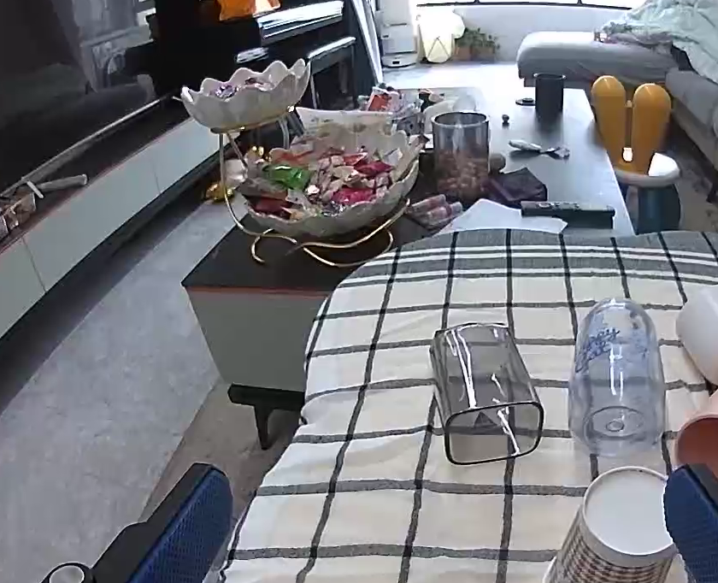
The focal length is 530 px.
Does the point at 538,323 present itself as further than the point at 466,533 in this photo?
Yes

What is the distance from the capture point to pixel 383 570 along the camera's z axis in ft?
0.946

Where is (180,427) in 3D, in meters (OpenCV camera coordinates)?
(-0.410, 0.298, 1.113)

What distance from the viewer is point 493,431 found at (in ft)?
1.198

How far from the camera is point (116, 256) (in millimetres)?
1895

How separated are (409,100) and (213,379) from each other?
82.0 cm

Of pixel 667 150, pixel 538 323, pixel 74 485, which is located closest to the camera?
pixel 538 323

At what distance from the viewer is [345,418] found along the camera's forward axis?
40.0 cm

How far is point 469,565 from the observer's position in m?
0.281

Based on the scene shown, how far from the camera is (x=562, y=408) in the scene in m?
0.372

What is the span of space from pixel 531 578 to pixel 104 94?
2.265 m

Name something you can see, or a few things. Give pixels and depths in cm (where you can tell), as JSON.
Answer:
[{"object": "clear round cup", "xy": [617, 380]}, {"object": "clear square cup", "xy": [485, 393]}, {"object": "coffee table", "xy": [584, 163], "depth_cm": 100.0}, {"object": "plaid paper cup", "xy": [610, 560], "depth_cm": 18.8}]

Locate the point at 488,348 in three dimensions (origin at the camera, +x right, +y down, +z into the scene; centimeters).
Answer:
(9.3, 4.1, 36.8)

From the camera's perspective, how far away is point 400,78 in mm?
3834

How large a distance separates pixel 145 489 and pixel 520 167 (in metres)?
1.014

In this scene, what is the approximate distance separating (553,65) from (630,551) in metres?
2.507

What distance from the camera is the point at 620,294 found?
0.473 m

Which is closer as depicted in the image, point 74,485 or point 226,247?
point 226,247
